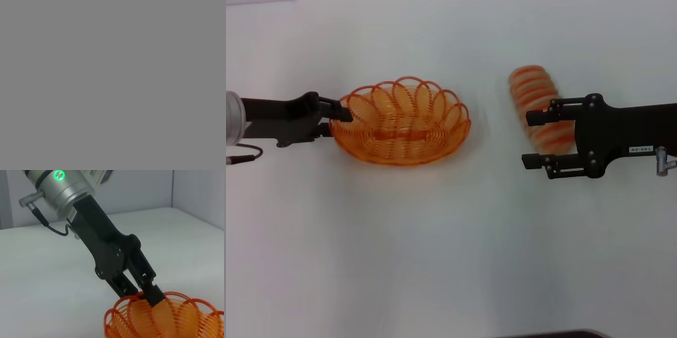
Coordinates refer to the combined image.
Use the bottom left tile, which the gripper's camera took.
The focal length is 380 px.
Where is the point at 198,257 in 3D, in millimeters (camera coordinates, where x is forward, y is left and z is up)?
(652, -146, -7)

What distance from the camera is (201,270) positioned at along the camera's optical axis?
1.982 ft

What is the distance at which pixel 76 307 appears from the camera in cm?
50.7

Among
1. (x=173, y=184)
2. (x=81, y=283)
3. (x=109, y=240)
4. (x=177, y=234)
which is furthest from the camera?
(x=173, y=184)

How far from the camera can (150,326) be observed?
43.1 centimetres

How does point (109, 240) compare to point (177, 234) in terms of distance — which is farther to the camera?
point (177, 234)

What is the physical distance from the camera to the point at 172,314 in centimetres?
43.6

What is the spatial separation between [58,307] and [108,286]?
0.09m

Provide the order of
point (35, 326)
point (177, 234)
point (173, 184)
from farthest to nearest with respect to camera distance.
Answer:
point (173, 184)
point (177, 234)
point (35, 326)

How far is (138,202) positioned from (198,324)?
544mm

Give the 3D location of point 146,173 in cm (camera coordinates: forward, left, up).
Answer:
(90.0, -8.0, 19.0)

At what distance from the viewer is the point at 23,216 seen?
0.83 metres

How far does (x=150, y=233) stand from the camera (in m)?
0.78

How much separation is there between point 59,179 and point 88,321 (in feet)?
0.60

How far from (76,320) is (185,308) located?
0.14 meters

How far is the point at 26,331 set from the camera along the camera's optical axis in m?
0.46

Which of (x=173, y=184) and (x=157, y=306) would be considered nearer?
(x=157, y=306)

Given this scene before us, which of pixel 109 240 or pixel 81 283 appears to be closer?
pixel 109 240

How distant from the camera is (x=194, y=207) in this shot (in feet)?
2.83

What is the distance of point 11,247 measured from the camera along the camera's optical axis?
0.72 m

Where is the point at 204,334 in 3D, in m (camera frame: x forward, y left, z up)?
(0.407, -0.096, -0.083)

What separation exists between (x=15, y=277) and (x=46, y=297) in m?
0.09

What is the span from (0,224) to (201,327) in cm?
82.8
